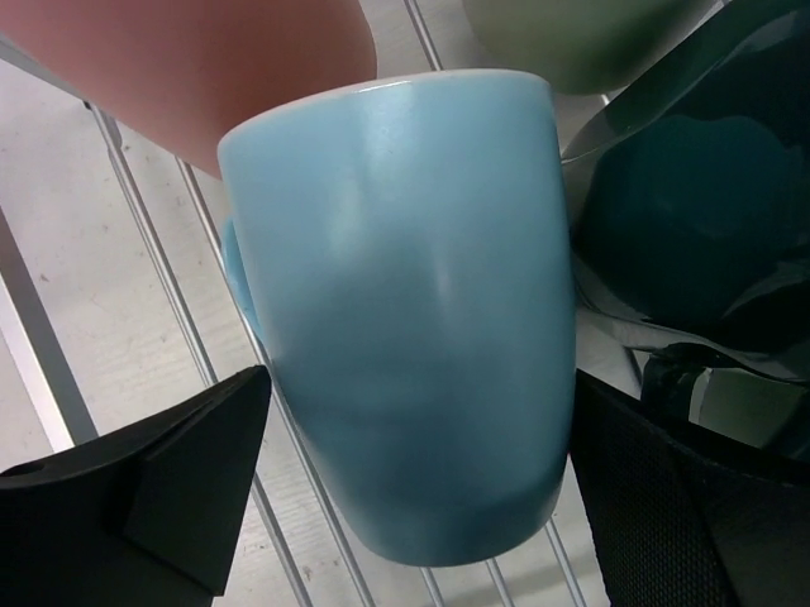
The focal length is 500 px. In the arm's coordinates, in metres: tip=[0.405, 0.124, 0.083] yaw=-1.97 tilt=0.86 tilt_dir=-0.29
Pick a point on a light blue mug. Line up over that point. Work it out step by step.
Light blue mug: at (395, 243)
Spot straight below the gripper: (410, 371)
Offset right in the image ≈ 0.004 m
Offset up in the image ≈ 0.031 m
Image right, in the arm's axes = (cos(yaw), sin(yaw)) = (cos(-1.97), sin(-1.97)) = (-0.389, -0.921)
Image up, in the arm's axes = (-sin(yaw), cos(yaw)) = (0.921, -0.389)
Move = offset right · image right + offset up · image up = 0.004 · (-0.389, -0.921) + 0.031 · (0.921, -0.389) = (0.027, -0.016) m
New position = tip + move = (0.405, 0.124) + (0.027, -0.016) = (0.432, 0.108) m
Length of the move = √(0.027² + (-0.016)²) = 0.031 m
Lined up before the move (within 0.02 m)? 0.031 ≥ 0.02, so no
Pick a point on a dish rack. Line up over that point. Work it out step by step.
Dish rack: at (43, 367)
Spot straight below the gripper: (410, 371)
Offset right in the image ≈ -0.095 m
Offset up in the image ≈ 0.002 m
Image right, in the arm's axes = (cos(yaw), sin(yaw)) = (cos(-1.97), sin(-1.97)) = (-0.389, -0.921)
Image up, in the arm's axes = (-sin(yaw), cos(yaw)) = (0.921, -0.389)
Move = offset right · image right + offset up · image up = -0.095 · (-0.389, -0.921) + 0.002 · (0.921, -0.389) = (0.039, 0.087) m
New position = tip + move = (0.405, 0.124) + (0.039, 0.087) = (0.444, 0.211) m
Length of the move = √(0.039² + 0.087²) = 0.095 m
Lined up before the move (within 0.02 m)? 0.095 ≥ 0.02, so no
